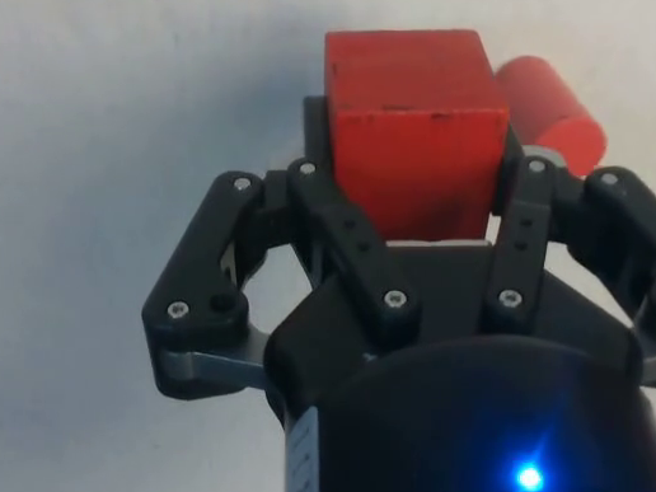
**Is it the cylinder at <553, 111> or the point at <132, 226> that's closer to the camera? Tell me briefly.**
It looks like the cylinder at <553, 111> is nearer.

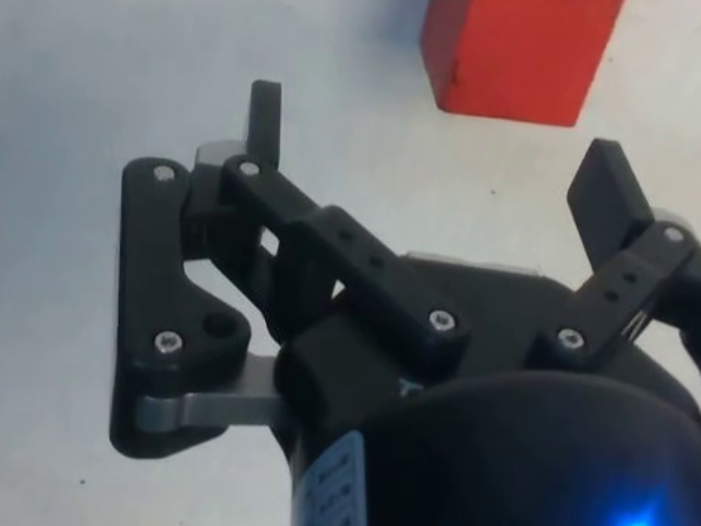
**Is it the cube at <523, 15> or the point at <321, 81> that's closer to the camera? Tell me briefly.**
It looks like the cube at <523, 15> is nearer.

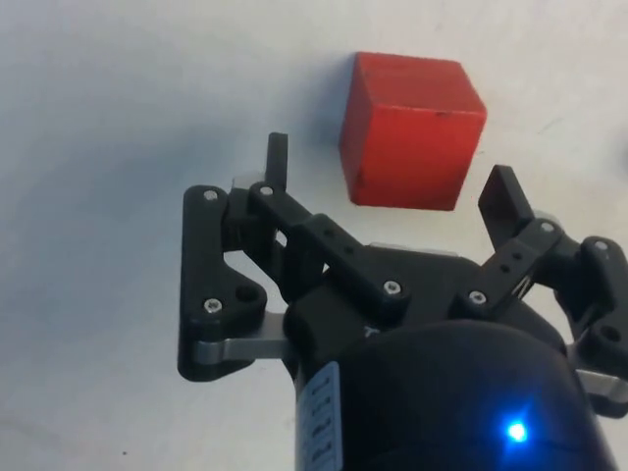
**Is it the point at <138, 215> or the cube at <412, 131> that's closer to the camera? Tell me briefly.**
It looks like the cube at <412, 131> is nearer.

